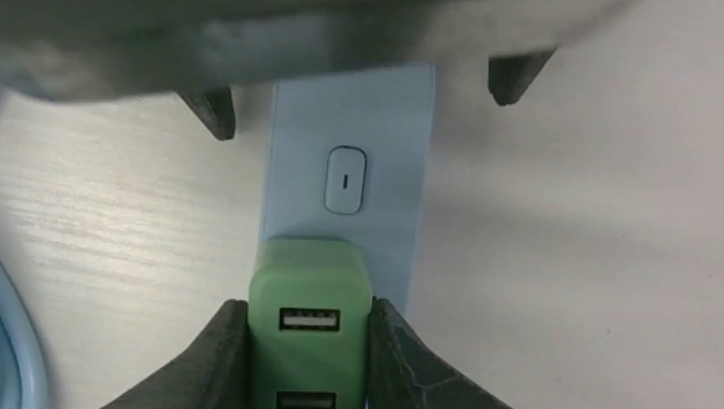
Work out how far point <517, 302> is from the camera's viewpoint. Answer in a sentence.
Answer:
Its depth is about 21.4 centimeters.
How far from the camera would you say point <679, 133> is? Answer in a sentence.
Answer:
That's 21.6 centimeters.
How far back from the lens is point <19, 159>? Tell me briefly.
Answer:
Estimated at 18.5 centimeters.
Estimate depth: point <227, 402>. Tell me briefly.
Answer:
Around 9.7 centimeters.
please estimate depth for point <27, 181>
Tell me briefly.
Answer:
Approximately 18.6 centimeters.
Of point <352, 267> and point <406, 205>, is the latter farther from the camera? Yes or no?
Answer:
Yes
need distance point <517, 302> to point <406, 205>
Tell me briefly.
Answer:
approx 6.4 centimeters
